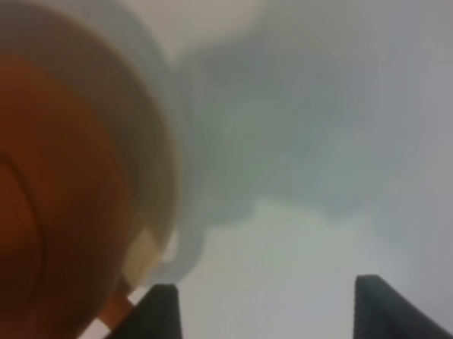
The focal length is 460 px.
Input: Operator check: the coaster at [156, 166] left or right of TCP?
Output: Should be left.
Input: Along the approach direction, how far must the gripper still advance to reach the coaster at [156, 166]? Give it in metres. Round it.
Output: Approx. 0.05 metres.
